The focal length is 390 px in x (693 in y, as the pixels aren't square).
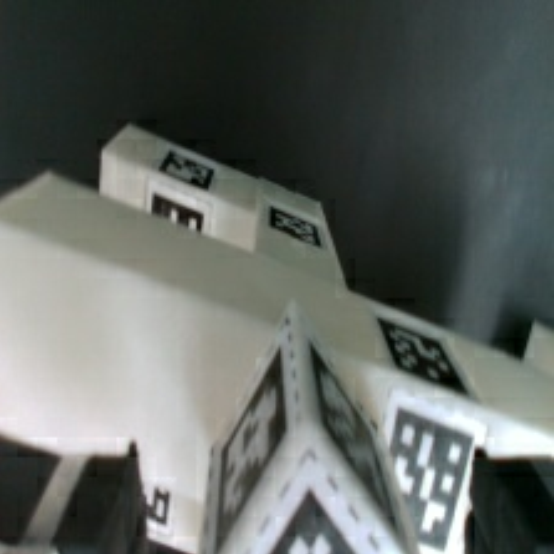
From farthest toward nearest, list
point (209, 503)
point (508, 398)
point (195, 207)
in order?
point (195, 207) → point (508, 398) → point (209, 503)

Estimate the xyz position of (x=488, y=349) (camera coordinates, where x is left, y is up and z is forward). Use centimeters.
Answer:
(-6.5, -1.3, 12.2)

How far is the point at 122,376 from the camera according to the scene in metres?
0.091

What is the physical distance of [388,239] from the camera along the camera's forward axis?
190 mm

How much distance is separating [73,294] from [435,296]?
16.4cm

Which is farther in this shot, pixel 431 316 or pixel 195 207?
pixel 431 316

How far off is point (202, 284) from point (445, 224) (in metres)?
0.138

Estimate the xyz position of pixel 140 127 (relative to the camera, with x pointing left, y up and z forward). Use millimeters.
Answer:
(62, 38, 179)

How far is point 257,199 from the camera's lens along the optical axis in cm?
16.4

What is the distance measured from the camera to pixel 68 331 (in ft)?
0.292

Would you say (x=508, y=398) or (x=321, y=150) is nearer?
(x=508, y=398)

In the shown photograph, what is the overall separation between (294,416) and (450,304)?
0.512 ft

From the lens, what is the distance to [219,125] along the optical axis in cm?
17.9

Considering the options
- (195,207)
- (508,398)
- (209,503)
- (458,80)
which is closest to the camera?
(209,503)

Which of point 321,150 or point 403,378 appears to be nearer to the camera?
point 403,378

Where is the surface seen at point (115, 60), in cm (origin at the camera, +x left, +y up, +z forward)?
(7.1, 5.4, 17.4)

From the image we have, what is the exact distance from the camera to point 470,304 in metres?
0.196

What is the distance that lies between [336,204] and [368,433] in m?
0.109

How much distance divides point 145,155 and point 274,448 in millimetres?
118

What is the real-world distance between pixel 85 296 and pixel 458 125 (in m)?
0.162

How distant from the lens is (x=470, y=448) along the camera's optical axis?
9.5 cm

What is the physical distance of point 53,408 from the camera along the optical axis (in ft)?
0.302

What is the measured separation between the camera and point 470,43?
0.175 meters
